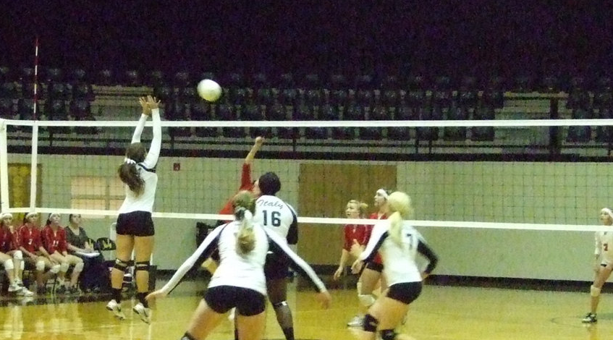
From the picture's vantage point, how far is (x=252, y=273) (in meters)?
7.37

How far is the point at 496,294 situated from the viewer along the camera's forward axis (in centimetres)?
2021

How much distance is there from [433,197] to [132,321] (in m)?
9.74

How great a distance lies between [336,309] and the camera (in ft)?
54.0

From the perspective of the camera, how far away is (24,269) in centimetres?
1854

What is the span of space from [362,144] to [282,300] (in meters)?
12.6

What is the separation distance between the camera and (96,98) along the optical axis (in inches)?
936

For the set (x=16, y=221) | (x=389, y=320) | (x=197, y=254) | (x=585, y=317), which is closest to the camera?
(x=197, y=254)

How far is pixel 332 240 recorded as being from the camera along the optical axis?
2362 centimetres

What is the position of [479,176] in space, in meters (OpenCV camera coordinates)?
(3.29, 0.12, 21.95)

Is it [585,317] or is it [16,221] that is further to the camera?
[16,221]

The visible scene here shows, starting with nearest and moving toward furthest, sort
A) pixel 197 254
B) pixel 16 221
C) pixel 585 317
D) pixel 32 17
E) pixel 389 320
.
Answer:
1. pixel 197 254
2. pixel 389 320
3. pixel 585 317
4. pixel 16 221
5. pixel 32 17

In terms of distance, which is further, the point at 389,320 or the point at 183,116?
the point at 183,116

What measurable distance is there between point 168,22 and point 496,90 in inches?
298

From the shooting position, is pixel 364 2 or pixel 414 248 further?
pixel 364 2

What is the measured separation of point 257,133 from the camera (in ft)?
74.7

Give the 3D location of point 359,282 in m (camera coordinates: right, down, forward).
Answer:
(0.59, 1.25, 12.86)

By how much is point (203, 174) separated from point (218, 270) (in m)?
15.3

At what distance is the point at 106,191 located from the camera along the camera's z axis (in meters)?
22.4

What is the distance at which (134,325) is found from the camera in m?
13.9

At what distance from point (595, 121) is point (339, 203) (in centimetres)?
1315

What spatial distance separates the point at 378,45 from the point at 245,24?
9.87ft

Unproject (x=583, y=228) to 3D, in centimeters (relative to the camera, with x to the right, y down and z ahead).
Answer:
(242, 51, 1004)
